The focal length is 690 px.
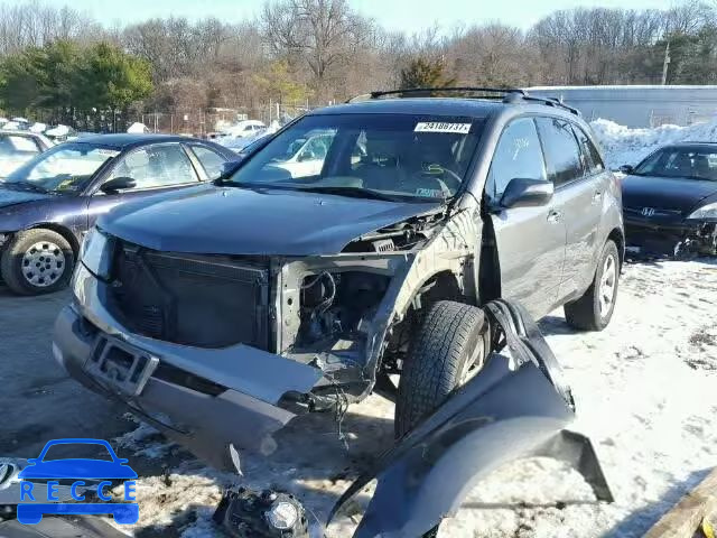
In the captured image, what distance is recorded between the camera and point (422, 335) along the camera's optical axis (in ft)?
10.9

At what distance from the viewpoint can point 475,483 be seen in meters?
2.83

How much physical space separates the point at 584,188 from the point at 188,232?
130 inches

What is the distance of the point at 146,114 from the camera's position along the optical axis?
40406 millimetres

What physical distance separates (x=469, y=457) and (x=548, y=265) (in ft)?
7.02

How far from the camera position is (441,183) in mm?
4043

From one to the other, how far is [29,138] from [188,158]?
4161mm

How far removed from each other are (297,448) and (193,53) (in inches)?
2442

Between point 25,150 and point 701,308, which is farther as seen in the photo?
point 25,150

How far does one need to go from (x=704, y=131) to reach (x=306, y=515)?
84.5 feet

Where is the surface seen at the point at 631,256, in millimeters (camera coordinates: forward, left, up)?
(9438, -3732, 176)

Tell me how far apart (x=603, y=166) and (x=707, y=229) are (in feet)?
12.6

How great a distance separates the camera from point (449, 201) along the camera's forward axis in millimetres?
3846

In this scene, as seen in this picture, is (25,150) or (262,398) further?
(25,150)

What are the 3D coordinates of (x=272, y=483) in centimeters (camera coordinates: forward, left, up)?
(348, 43, -108)

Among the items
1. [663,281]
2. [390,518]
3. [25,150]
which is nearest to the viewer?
[390,518]

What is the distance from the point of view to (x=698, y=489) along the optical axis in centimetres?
334

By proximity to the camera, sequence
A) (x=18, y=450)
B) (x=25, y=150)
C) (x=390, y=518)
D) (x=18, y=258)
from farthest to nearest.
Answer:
(x=25, y=150) > (x=18, y=258) > (x=18, y=450) > (x=390, y=518)

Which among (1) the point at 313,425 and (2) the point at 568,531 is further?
(1) the point at 313,425

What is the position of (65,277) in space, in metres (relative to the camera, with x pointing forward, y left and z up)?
(7.03, 2.99, -0.09)

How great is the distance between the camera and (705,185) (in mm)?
9531

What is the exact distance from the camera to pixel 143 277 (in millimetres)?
3486

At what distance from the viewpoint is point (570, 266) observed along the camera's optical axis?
5.07 m
